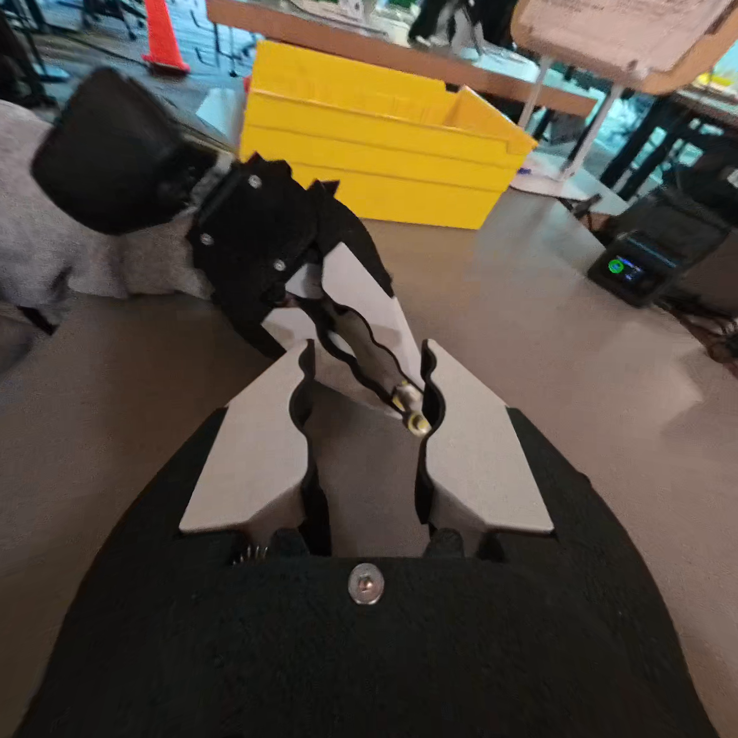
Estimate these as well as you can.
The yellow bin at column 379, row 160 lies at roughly 305mm from the camera.
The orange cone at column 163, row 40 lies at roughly 2418mm from the camera.
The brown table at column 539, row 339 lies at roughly 290mm from the camera.
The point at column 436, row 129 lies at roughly 288mm from the camera.
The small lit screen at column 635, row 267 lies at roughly 341mm from the camera.
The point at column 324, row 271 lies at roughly 169mm from the camera.
